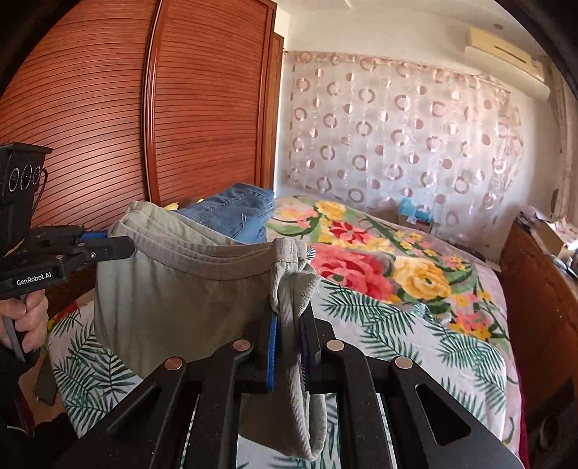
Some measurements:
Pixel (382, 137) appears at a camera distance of 63 in.
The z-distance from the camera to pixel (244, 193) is 18 in.
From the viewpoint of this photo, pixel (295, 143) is 81 in away.
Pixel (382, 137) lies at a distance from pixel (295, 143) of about 33 in.
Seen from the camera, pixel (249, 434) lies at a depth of 4 in.
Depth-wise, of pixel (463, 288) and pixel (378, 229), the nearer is pixel (463, 288).
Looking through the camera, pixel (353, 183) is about 76 in away.
